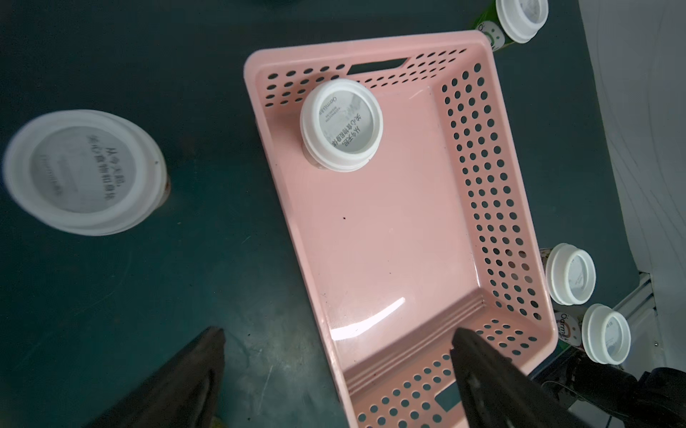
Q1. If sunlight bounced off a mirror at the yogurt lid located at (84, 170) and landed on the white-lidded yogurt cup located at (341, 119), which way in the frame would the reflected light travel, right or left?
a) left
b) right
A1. b) right

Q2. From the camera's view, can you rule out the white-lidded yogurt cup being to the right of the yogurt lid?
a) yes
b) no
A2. b) no

